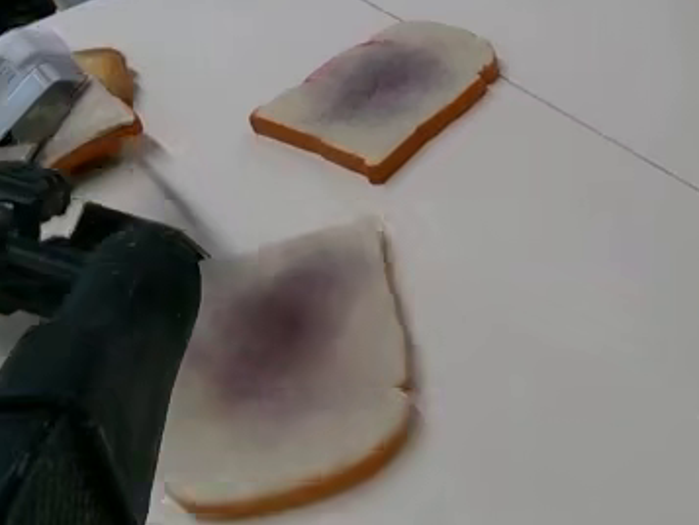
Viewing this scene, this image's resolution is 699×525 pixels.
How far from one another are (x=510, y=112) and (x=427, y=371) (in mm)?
185

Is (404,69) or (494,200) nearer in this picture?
(494,200)

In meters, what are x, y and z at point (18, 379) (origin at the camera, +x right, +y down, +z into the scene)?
(-0.030, 0.011, 0.072)

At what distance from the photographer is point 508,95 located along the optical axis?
44.3 centimetres

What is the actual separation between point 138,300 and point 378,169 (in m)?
0.323

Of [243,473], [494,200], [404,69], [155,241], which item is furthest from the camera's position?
[404,69]

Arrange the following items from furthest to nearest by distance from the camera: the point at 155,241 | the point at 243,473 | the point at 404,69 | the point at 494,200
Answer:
the point at 404,69, the point at 494,200, the point at 243,473, the point at 155,241

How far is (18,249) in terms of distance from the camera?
1.043 feet

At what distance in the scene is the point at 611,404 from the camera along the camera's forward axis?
28.4 cm

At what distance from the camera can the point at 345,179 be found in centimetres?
41.9

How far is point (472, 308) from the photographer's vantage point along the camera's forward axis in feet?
1.088

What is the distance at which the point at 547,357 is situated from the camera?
305mm

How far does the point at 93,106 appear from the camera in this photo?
48.7cm

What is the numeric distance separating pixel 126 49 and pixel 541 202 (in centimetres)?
38.2

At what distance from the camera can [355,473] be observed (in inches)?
11.23

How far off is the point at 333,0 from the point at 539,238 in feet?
1.044

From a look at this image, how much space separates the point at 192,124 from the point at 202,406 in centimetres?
23.3

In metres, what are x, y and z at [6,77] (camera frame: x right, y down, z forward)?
(-0.148, -0.080, 0.333)

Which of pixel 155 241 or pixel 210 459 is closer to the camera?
pixel 155 241

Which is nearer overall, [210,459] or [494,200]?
[210,459]

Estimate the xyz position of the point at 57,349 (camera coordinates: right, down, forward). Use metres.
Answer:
(-0.028, 0.008, 0.076)

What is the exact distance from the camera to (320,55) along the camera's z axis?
20.73 inches
